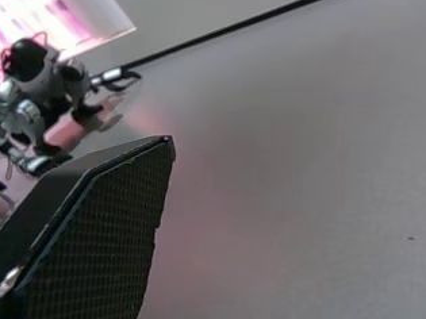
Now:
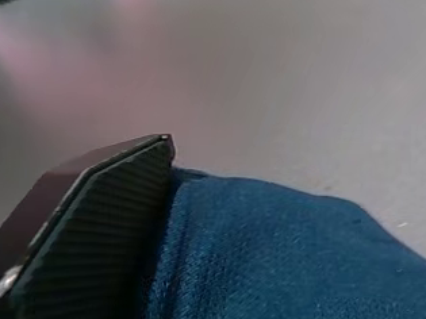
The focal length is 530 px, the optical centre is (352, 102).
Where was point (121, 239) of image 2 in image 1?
on the gripper
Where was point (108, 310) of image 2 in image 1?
on the gripper
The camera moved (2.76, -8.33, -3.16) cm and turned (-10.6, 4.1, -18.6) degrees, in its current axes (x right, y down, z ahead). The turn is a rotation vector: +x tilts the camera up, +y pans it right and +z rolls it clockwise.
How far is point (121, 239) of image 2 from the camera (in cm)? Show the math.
Same point in image 1: it moves with the camera, so can't triangulate
Depth by eye: about 8.5 cm
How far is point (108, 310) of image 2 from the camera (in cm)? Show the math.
Same point in image 1: it moves with the camera, so can't triangulate
Depth by eye: about 7.9 cm
